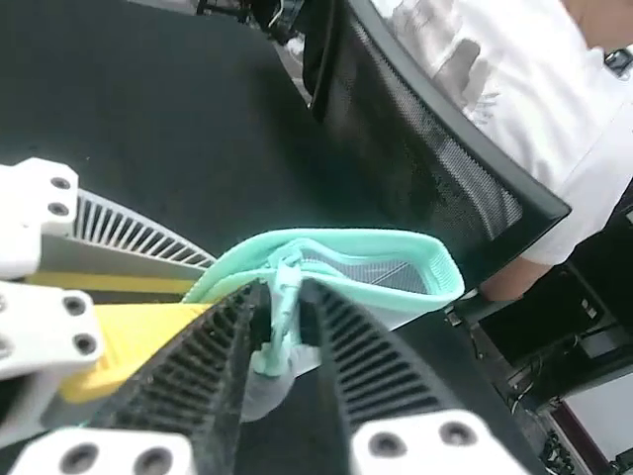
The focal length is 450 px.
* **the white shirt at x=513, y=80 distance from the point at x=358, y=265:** 529 mm
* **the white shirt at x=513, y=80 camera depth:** 616 mm
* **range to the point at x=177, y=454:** 71 mm
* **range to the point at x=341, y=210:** 546 mm
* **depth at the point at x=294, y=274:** 144 mm
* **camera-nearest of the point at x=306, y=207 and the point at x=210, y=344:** the point at x=210, y=344
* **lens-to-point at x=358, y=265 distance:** 208 mm
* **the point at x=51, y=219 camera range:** 124 mm
